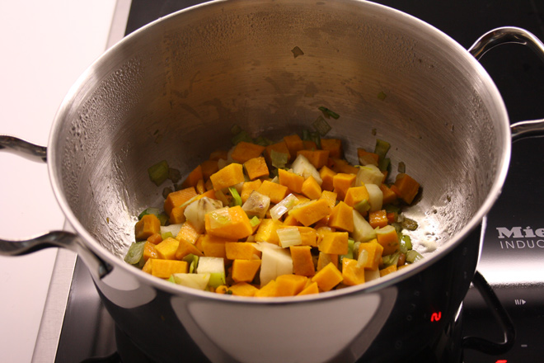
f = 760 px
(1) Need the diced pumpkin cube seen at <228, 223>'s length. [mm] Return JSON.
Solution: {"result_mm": 29}
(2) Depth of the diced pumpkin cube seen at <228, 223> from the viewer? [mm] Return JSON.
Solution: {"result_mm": 453}
